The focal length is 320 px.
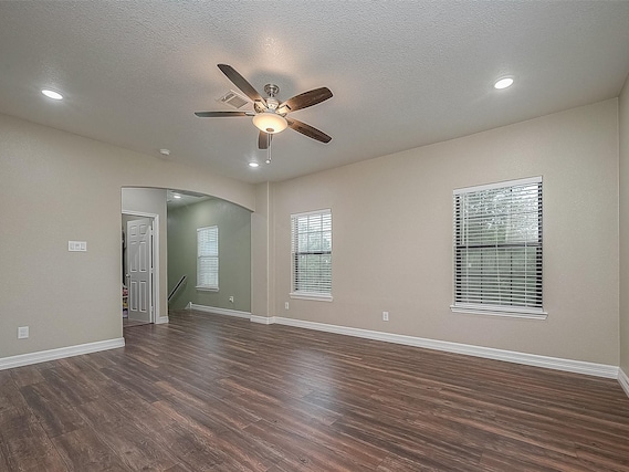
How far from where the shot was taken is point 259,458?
6.59ft

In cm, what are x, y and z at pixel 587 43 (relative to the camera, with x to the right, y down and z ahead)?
(207, -146, 232)

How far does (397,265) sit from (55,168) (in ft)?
15.8

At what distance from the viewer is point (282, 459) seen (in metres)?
1.99

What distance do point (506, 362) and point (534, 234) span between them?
1.54 m

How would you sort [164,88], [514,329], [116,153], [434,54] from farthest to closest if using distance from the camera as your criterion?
[116,153]
[514,329]
[164,88]
[434,54]

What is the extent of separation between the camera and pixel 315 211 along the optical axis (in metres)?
5.91

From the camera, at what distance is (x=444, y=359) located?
3845mm

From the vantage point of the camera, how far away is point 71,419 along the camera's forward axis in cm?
259

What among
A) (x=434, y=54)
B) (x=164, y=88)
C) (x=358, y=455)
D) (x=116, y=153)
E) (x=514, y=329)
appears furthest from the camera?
(x=116, y=153)

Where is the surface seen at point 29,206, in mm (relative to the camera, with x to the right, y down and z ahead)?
(-3487, -367, 4064)

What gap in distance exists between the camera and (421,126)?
12.6ft

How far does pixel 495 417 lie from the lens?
7.94ft

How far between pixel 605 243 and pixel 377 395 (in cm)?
281

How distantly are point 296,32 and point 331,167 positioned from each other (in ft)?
11.1

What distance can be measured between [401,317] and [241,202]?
385 centimetres

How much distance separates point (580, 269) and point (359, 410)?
2793 mm

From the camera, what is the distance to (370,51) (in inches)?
97.6

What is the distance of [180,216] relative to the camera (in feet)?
30.2

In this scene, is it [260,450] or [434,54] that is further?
[434,54]

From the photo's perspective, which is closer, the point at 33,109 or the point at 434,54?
the point at 434,54

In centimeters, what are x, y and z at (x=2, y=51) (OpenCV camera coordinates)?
(-243, -145, 260)
